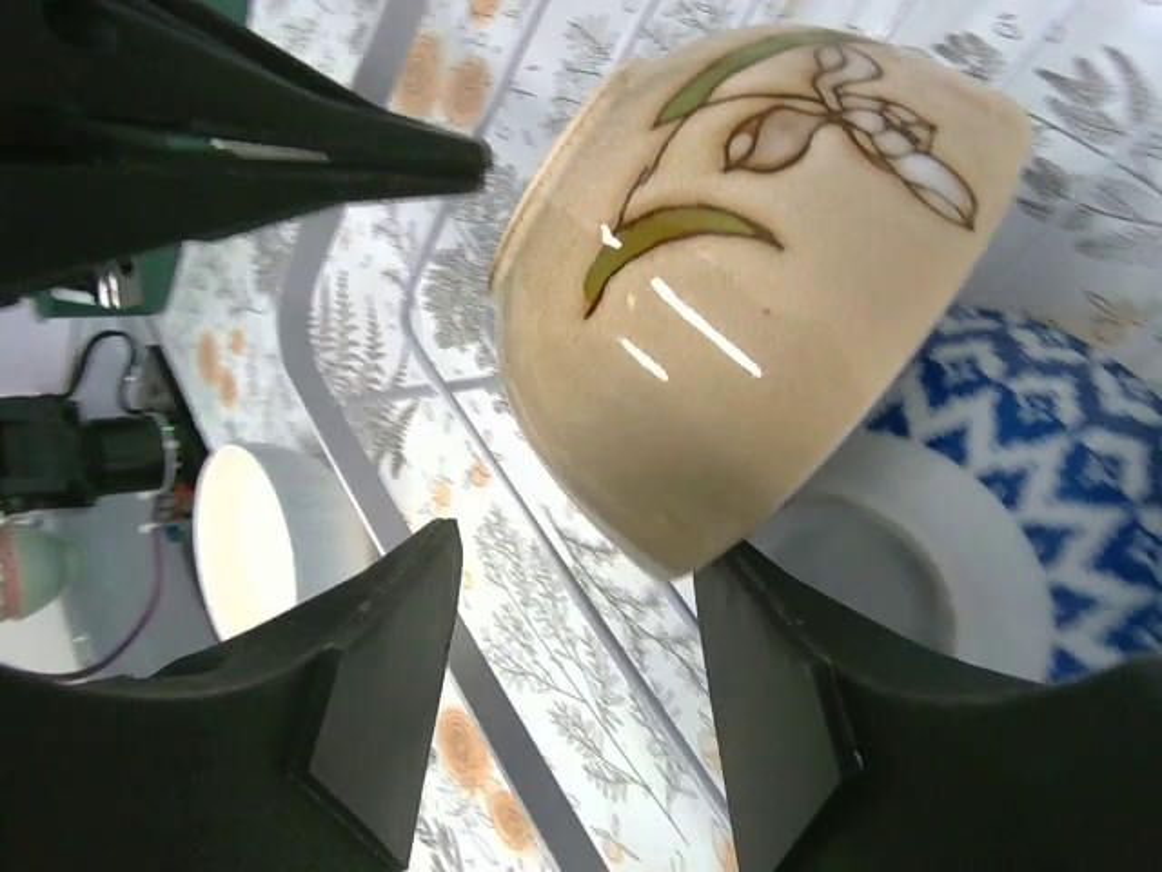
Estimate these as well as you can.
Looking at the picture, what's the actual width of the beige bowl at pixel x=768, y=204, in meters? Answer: about 0.087 meters
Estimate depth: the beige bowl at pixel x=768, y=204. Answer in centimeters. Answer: about 10.0 centimeters
